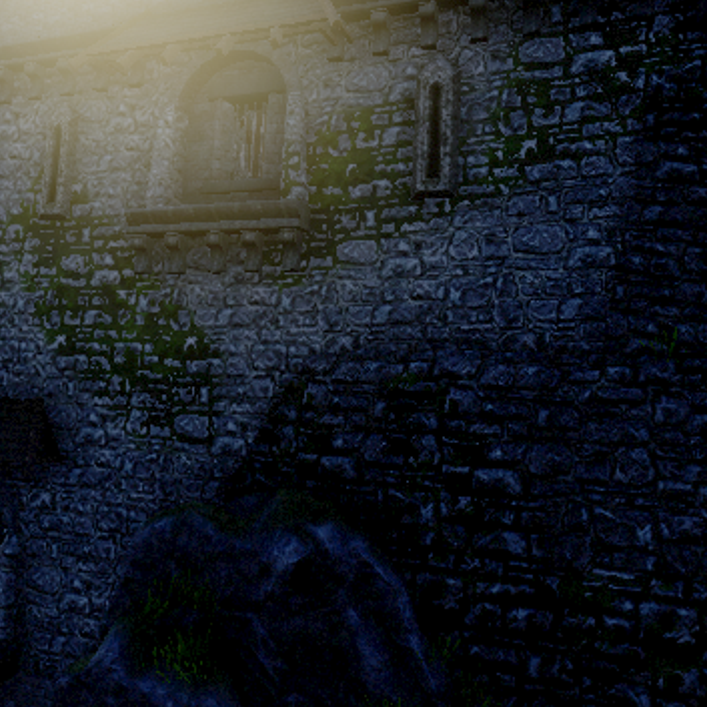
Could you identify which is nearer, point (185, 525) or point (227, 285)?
point (185, 525)

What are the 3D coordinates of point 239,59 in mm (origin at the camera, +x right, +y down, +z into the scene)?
(-2494, -6620, 14360)

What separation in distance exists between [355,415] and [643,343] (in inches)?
204

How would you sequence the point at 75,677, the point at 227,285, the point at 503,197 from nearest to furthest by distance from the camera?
the point at 75,677, the point at 503,197, the point at 227,285

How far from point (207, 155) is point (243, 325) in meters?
4.19

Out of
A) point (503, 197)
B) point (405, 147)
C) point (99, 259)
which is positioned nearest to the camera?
point (503, 197)

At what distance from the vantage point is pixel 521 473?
34.4 feet

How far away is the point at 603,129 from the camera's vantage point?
35.7 feet

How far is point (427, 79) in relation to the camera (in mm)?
12121

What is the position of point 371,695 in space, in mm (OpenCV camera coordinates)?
(314, 4972, 9593)

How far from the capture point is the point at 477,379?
1111cm

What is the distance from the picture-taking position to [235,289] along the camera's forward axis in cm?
1361

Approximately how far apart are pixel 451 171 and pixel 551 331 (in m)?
3.57

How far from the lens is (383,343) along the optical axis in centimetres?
1222

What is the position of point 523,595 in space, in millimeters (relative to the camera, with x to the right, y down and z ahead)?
(2716, 3787, 10038)

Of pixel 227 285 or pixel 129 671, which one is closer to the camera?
pixel 129 671

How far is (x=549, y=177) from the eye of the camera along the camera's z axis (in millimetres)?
11201

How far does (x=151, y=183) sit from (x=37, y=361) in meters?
4.95

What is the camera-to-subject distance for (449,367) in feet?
37.1

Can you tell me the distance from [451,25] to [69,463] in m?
12.3

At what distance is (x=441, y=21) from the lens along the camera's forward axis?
12250mm

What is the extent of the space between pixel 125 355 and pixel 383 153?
7.14m

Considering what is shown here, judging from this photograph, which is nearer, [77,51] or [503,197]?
[503,197]
